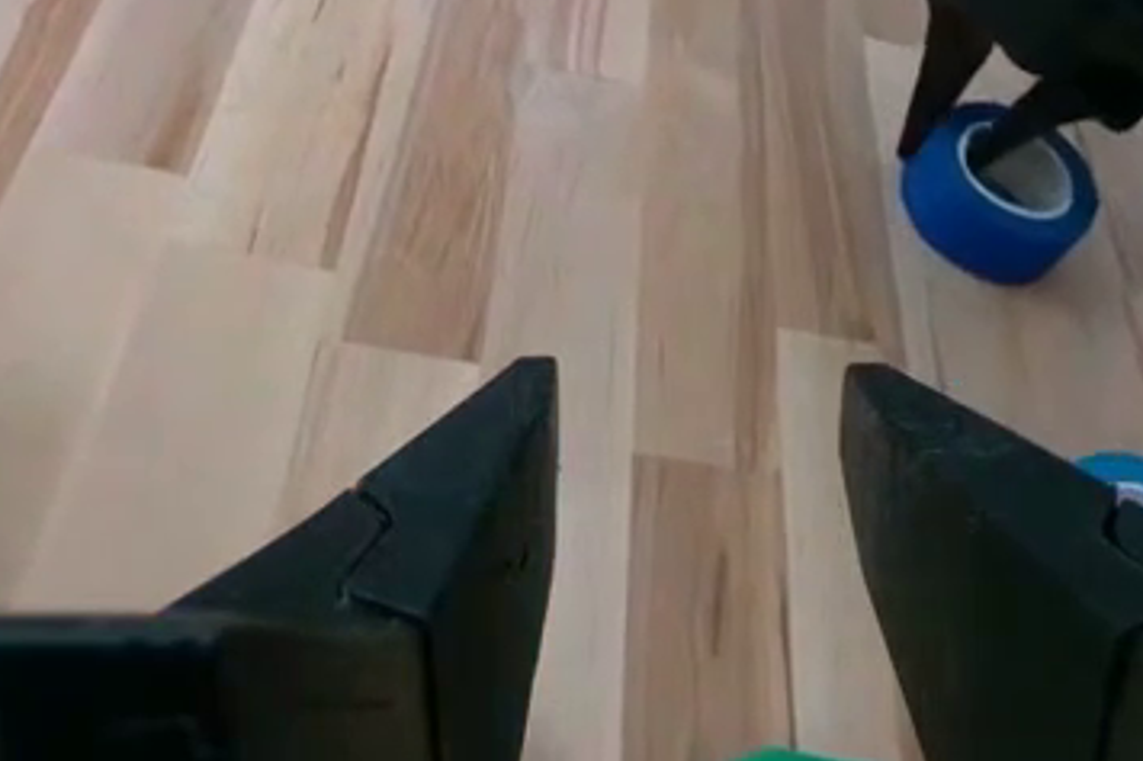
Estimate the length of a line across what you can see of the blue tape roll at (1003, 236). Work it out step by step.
Actual size ≈ 6.0 cm
Opposite edges: (935, 130), (1062, 257)
Size in pixels = √((1062 - 935)² + (257 - 130)²) = 180 px
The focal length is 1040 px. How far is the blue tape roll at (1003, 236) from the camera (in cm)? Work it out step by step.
Distance = focal length × actual size / size in pixels = 1040 × 6.0 / 180 = 34.7 cm
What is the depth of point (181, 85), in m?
0.31
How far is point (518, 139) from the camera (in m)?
0.34
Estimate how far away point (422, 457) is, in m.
0.08
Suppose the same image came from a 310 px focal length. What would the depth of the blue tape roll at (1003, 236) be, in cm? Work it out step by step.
Distance = focal length × actual size / size in pixels = 310 × 6.0 / 180 = 10.3 cm
